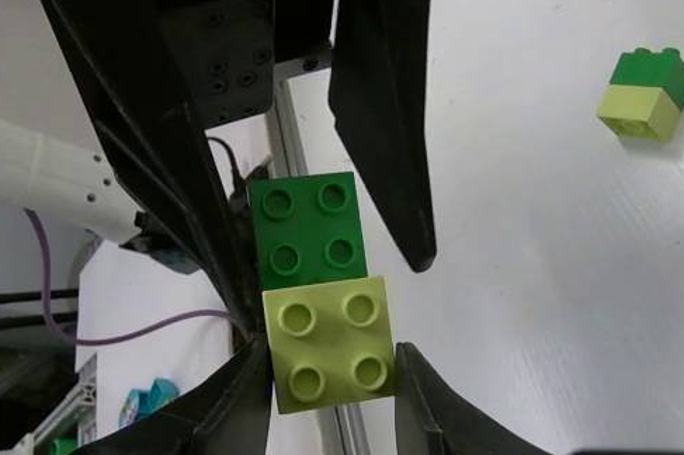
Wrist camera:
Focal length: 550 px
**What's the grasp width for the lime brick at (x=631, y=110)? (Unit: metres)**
0.029 metres

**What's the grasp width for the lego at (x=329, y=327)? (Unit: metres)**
0.030 metres

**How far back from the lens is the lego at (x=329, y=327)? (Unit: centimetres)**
13.8 centimetres

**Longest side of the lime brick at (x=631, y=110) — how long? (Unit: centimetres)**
4.3 centimetres

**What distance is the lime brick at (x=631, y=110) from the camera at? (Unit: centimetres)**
30.0 centimetres

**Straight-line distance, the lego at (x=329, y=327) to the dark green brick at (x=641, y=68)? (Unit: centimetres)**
26.5 centimetres

